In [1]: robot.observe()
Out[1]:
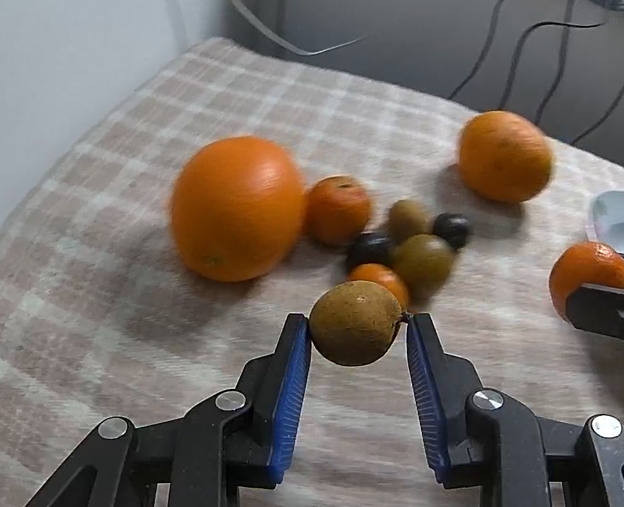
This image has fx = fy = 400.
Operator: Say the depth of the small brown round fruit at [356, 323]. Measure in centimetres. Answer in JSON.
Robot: {"value_cm": 10.9}
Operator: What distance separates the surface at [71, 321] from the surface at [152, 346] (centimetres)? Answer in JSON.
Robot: {"value_cm": 4.4}
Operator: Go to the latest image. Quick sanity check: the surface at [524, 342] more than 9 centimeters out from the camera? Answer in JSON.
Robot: {"value": true}
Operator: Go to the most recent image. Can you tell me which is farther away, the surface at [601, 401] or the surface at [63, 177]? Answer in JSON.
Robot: {"value": "surface at [63, 177]"}
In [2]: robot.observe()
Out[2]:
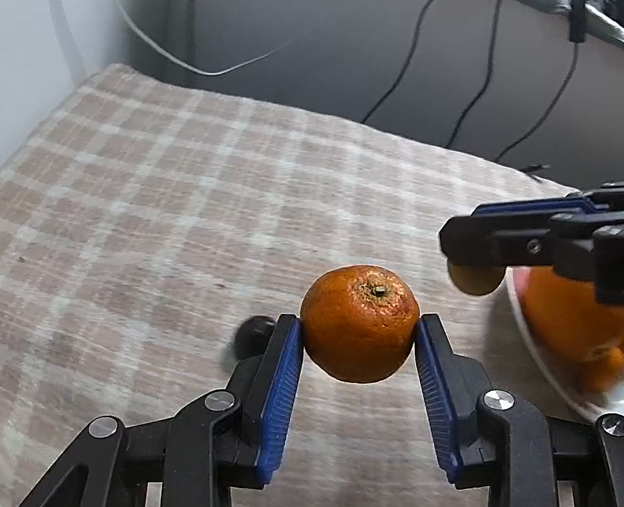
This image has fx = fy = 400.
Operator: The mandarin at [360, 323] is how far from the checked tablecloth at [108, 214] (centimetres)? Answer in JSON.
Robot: {"value_cm": 18.5}
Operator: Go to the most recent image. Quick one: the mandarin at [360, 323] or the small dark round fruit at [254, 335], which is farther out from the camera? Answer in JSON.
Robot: {"value": "small dark round fruit"}
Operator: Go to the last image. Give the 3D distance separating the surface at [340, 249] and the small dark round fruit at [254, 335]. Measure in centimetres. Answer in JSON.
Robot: {"value_cm": 9.0}
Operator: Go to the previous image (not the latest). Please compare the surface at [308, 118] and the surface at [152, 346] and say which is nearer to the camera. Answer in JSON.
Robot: {"value": "surface at [152, 346]"}
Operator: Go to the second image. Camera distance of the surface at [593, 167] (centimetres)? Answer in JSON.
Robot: {"value_cm": 48.4}
